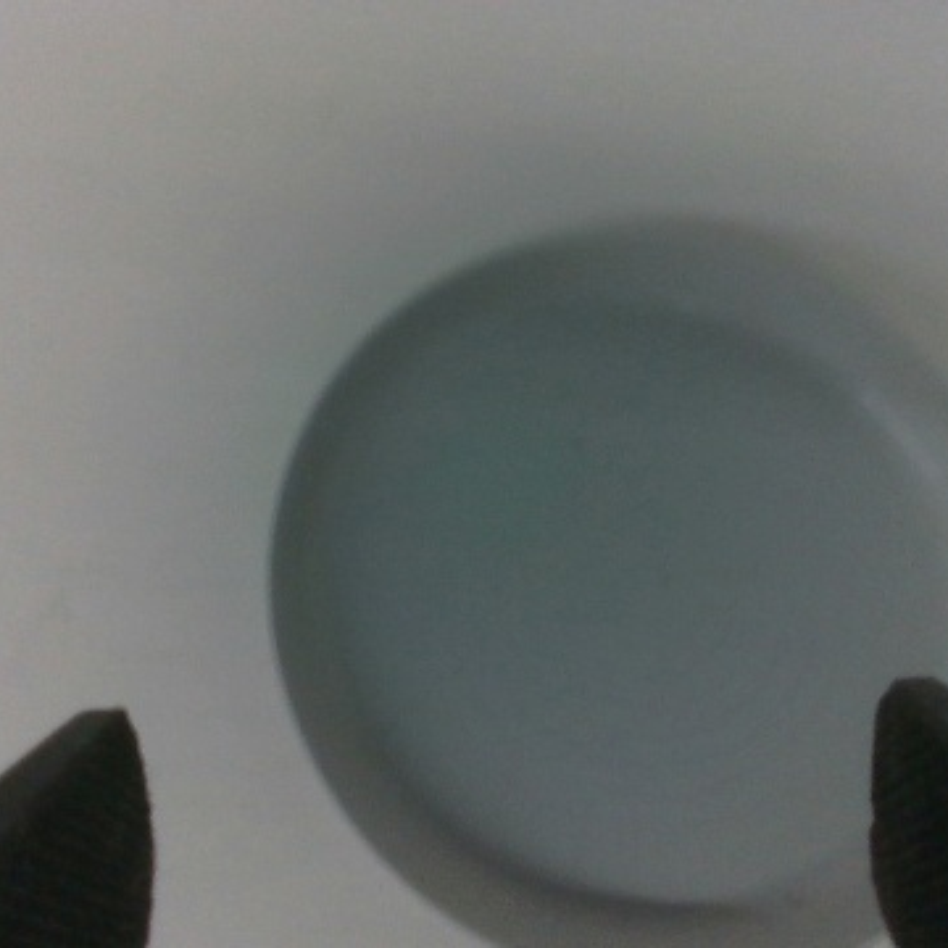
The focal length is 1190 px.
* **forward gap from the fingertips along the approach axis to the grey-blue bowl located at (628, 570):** 17.0 cm
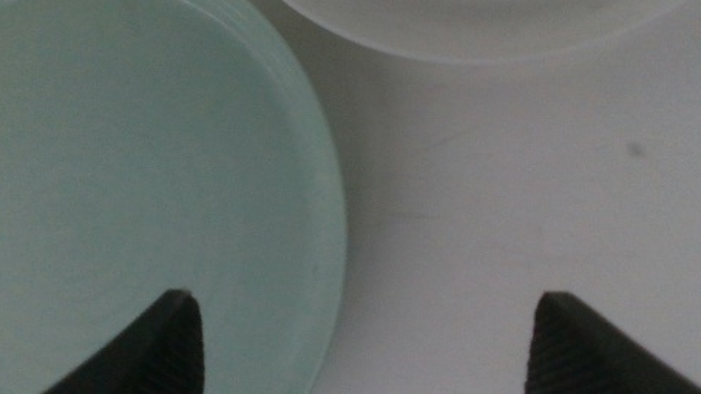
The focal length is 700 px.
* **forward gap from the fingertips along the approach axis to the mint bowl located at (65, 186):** 11.6 cm
